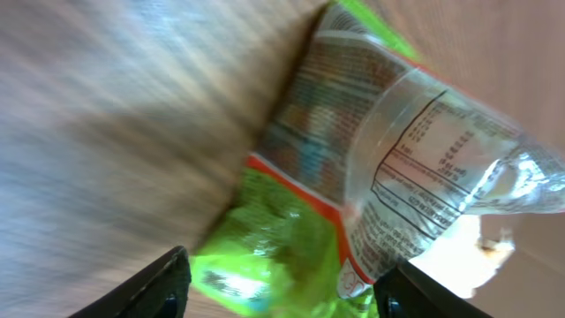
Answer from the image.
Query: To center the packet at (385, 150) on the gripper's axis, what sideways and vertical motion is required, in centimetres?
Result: 3.5 cm right, 3.4 cm up
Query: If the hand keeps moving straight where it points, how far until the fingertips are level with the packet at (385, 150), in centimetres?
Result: about 1.6 cm
